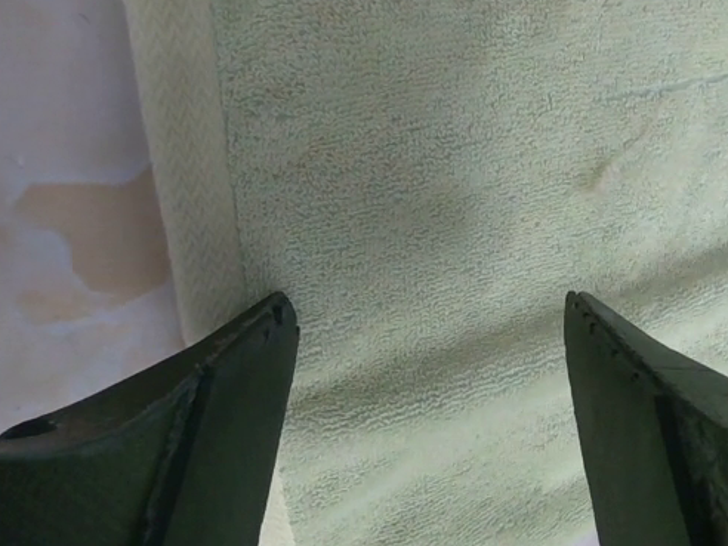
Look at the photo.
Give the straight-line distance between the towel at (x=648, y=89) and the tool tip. Roughly 0.089m.
